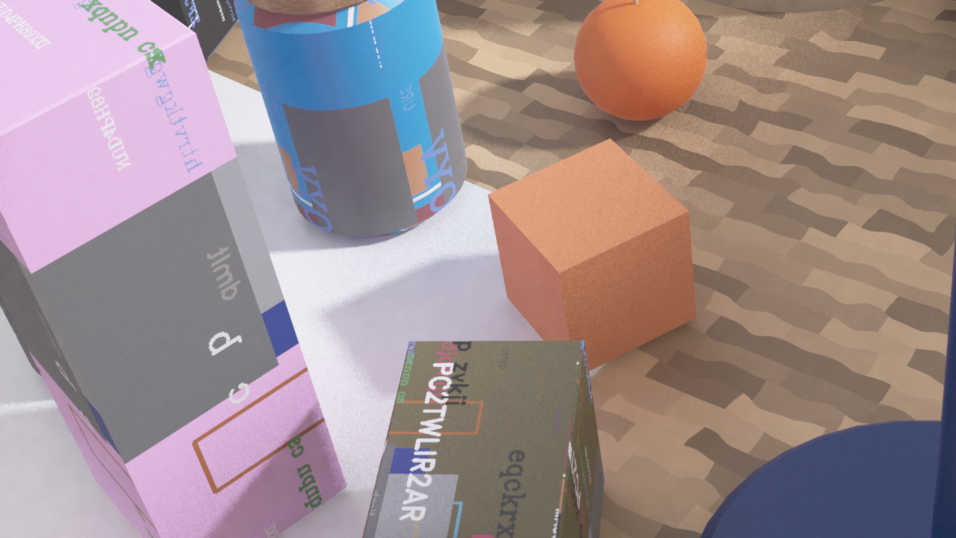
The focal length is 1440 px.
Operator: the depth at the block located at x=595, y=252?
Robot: 20.4 in
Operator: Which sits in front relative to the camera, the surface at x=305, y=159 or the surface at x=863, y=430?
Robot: the surface at x=863, y=430
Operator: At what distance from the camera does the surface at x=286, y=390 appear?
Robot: 19.0 in
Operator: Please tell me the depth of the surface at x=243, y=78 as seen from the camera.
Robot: 29.1 in
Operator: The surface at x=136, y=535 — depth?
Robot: 20.7 in
